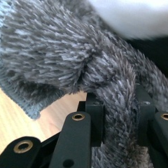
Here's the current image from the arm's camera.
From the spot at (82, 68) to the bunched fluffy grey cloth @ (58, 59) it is 13 mm.
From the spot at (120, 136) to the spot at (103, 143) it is 12 mm.
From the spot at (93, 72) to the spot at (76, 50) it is 14 mm.
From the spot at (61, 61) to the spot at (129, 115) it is 43 mm.
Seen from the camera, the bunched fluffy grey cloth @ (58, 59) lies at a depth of 76 mm.
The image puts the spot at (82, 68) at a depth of 79 mm.
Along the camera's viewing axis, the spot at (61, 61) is 76 mm out.
